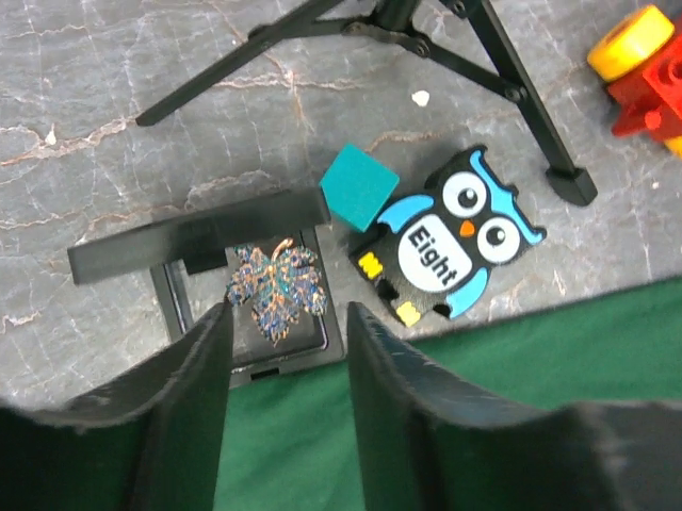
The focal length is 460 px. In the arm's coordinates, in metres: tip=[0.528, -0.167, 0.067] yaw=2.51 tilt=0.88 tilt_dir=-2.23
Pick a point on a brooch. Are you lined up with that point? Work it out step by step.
Brooch: at (274, 281)
Spot straight below the gripper: (288, 300)
Gap right in the image ≈ -0.006 m
Gap up in the image ≈ 0.008 m
Image right, in the arm's axes = (cos(yaw), sin(yaw)) = (cos(2.51), sin(2.51)) = (-0.807, 0.590)
Image up, in the arm's axes = (-sin(yaw), cos(yaw)) = (-0.590, -0.807)
Move = gap right × image right + gap up × image up = -0.006 × (-0.807, 0.590) + 0.008 × (-0.590, -0.807) = (0.000, -0.010) m
Goal = tip + move = (0.528, -0.167) + (0.000, -0.010) = (0.528, -0.177) m
Length of the move = √(0.000² + (-0.010)²) = 0.010 m
Lined up (within 0.02 m)? 0.010 < 0.02, so yes
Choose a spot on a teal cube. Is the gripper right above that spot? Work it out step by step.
Teal cube: at (359, 183)
Spot straight below the gripper: (288, 300)
Gap right in the image ≈ 0.027 m
Gap up in the image ≈ 0.046 m
Image right, in the arm's axes = (cos(yaw), sin(yaw)) = (cos(2.51), sin(2.51)) = (-0.807, 0.590)
Image up, in the arm's axes = (-sin(yaw), cos(yaw)) = (-0.590, -0.807)
Move = gap right × image right + gap up × image up = 0.027 × (-0.807, 0.590) + 0.046 × (-0.590, -0.807) = (-0.049, -0.021) m
Goal = tip + move = (0.528, -0.167) + (-0.049, -0.021) = (0.479, -0.188) m
Length of the move = √((-0.049)² + (-0.021)²) = 0.053 m
Lined up (within 0.02 m)? 0.053 ≥ 0.02, so no
